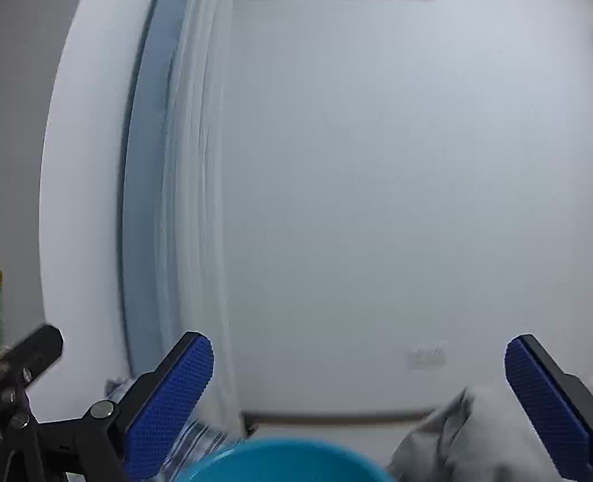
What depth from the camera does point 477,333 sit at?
1.354 meters

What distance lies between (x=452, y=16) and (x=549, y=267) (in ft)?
4.327

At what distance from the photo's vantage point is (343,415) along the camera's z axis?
4.739 ft

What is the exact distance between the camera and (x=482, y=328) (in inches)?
53.15

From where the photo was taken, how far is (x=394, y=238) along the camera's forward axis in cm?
138.9

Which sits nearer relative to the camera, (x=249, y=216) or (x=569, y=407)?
(x=569, y=407)

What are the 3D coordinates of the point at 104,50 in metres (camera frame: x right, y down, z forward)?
(-0.562, -0.511, 0.752)

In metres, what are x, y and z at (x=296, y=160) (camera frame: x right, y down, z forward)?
(-0.005, -0.338, 1.431)

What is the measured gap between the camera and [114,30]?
2.533 ft

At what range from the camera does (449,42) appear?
1.318 m

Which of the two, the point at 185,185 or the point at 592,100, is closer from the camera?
the point at 185,185

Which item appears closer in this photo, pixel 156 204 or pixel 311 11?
pixel 156 204

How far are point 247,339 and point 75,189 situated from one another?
0.996m

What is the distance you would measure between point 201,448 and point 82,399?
355 millimetres

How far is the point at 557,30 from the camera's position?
122.0 centimetres

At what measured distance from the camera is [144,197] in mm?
883

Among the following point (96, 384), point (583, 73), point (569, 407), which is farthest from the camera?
point (583, 73)

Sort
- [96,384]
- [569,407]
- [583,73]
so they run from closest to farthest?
[569,407], [96,384], [583,73]

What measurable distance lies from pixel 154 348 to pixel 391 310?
0.953 meters

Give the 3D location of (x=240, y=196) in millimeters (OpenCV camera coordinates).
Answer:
(-244, -187, 1468)

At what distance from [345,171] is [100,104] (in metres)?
0.974

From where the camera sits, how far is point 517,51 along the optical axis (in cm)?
126.9

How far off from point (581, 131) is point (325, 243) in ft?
4.640
